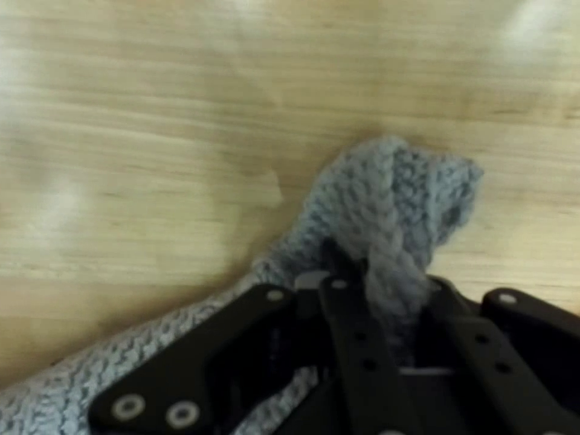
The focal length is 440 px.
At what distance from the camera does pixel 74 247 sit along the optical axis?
0.174 metres

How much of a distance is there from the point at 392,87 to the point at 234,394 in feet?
0.320

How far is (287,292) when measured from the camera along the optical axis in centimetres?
11.8

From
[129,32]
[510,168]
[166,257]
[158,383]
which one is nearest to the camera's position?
[158,383]

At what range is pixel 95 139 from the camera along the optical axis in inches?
5.73

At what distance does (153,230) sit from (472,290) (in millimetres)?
133

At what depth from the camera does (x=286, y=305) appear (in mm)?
114

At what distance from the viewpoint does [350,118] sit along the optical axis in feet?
0.464

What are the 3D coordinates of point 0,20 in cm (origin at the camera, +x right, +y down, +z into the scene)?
(-8.1, -5.5, 12.3)

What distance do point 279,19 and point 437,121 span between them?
5.9 centimetres

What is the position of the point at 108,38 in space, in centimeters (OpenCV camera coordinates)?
(-5.2, -5.1, 12.6)

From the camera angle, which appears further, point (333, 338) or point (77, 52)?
point (77, 52)

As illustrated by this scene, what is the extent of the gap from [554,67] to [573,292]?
0.102 meters

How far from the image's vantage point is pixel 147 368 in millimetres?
90

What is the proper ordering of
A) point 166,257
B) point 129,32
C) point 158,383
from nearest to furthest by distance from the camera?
1. point 158,383
2. point 129,32
3. point 166,257

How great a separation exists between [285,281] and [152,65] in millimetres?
84

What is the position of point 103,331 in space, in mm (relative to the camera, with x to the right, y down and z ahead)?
(-87, 53, 204)

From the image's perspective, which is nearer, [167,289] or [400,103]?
[400,103]

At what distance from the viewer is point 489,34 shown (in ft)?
0.413

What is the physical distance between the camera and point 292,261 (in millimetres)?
159

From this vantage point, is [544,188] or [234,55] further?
[544,188]

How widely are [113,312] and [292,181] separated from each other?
0.106 m

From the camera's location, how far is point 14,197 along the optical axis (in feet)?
0.524
